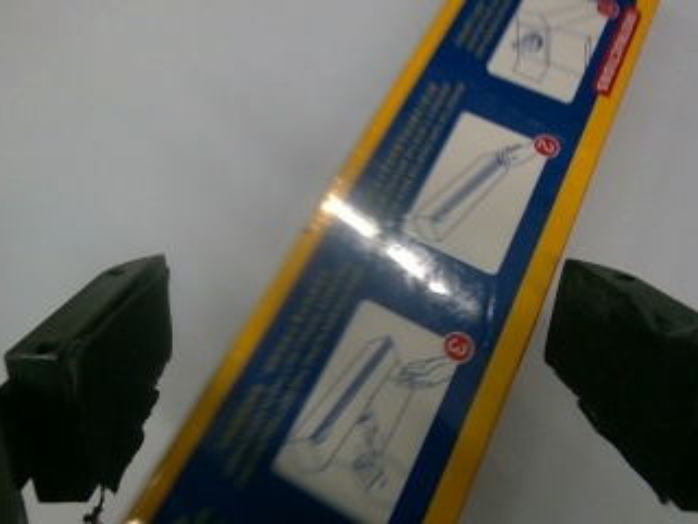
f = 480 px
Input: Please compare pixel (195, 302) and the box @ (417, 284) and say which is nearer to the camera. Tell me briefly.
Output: Of pixel (195, 302) and the box @ (417, 284), the lower depth value goes to the box @ (417, 284).
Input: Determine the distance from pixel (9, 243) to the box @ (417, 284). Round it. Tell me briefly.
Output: The straight-line distance between pixel (9, 243) and the box @ (417, 284) is 14 cm.
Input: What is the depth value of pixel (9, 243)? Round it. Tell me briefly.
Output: The camera is separated from pixel (9, 243) by 16 cm.
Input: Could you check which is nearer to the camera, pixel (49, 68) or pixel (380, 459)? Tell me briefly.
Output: Of pixel (49, 68) and pixel (380, 459), the lower depth value goes to pixel (380, 459).
